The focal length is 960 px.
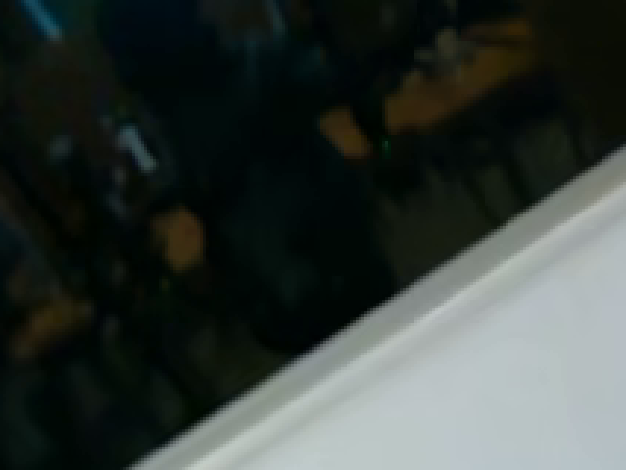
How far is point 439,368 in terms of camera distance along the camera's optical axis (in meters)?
0.699

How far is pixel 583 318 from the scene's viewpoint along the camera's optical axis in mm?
706

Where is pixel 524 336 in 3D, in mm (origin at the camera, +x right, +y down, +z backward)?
(160, 76, -703)

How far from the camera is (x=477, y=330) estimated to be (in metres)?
0.697

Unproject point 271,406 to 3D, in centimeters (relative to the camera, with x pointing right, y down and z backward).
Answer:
(-2.6, 12.4, -69.8)

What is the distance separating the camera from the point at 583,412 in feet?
2.366

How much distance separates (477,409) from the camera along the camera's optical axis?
0.709 m

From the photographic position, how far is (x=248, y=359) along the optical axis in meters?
0.869

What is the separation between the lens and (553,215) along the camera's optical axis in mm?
699

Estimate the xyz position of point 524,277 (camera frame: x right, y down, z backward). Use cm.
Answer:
(15.8, 3.1, -69.5)

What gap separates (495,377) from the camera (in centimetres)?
70.6

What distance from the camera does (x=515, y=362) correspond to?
70.6 cm
